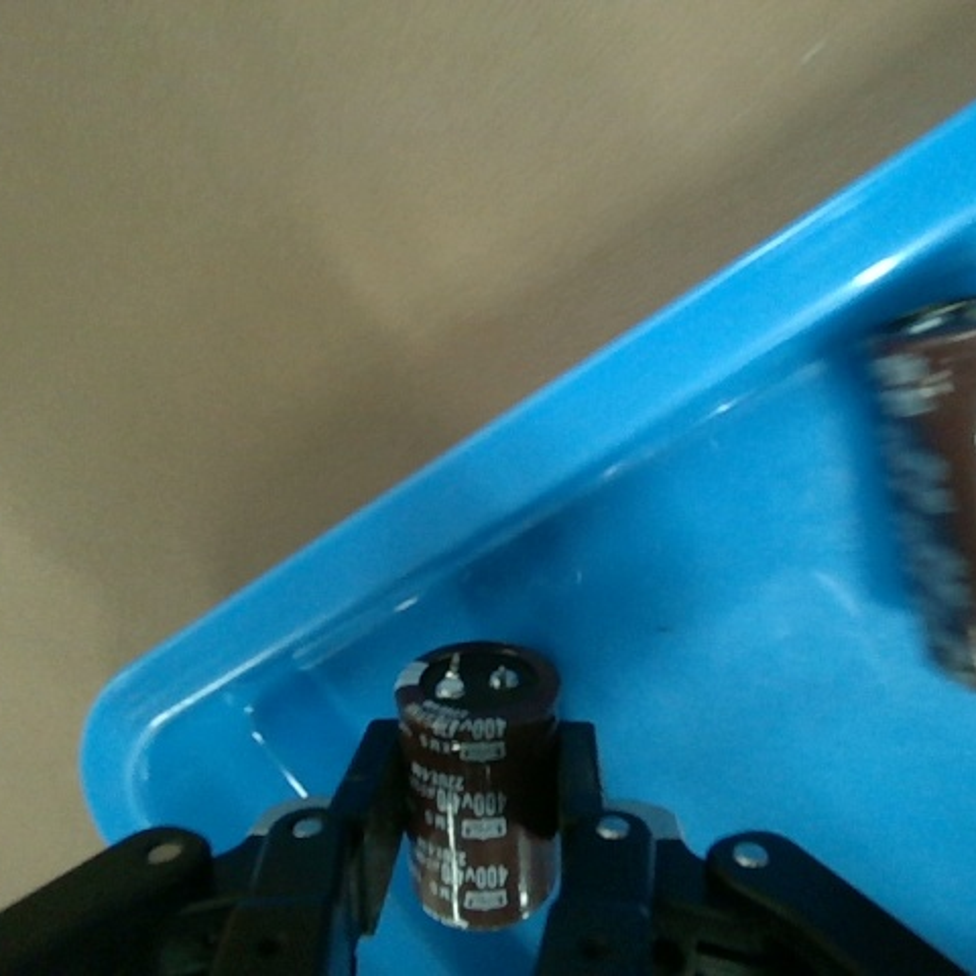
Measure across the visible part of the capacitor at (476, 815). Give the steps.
Actual size ≈ 5.2 cm
Edge pixels: (476, 643), (476, 928)
Size in the image = 928 − 643 = 285 px
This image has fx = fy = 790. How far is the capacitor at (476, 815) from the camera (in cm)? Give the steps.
Distance = focal length × actual size ÷ size in the image = 790 × 5.2 ÷ 285 = 14.4 cm
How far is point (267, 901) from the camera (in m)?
0.09
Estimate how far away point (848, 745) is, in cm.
16.5
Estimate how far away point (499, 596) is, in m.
0.17
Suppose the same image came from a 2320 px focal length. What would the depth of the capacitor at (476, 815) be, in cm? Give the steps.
Distance = focal length × actual size ÷ size in the image = 2320 × 5.2 ÷ 285 = 42.3 cm
